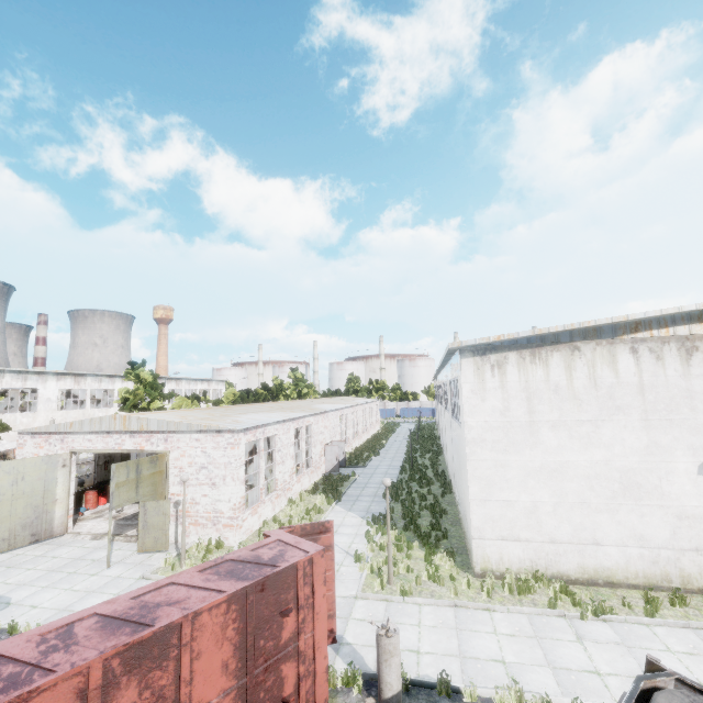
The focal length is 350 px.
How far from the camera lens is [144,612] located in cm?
553

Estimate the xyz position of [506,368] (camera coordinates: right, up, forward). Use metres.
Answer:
(5.57, -0.61, 12.59)

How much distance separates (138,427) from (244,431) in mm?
5034

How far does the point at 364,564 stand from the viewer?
12742mm

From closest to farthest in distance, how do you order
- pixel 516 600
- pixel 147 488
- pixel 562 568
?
1. pixel 516 600
2. pixel 562 568
3. pixel 147 488

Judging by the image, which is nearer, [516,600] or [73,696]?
[73,696]

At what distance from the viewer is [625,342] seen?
39.0 ft

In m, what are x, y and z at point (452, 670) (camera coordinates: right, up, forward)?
(2.33, -7.40, 8.16)

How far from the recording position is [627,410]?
11.7m

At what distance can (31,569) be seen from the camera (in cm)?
1375

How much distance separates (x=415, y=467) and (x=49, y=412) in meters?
41.5

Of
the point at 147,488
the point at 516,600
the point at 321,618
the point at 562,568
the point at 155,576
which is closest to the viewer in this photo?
the point at 321,618

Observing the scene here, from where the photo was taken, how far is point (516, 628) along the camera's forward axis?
950cm

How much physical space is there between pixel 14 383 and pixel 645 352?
170 feet

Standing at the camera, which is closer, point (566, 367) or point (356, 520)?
point (566, 367)

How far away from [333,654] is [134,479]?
1072cm

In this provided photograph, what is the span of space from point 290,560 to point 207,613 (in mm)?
1771

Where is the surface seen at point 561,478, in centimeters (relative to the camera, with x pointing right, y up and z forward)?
(710, -428, 1187)

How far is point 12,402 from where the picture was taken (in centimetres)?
5250

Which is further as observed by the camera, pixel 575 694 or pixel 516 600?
pixel 516 600

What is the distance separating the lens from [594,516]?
11555 millimetres

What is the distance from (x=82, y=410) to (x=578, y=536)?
52431 millimetres

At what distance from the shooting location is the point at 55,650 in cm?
474
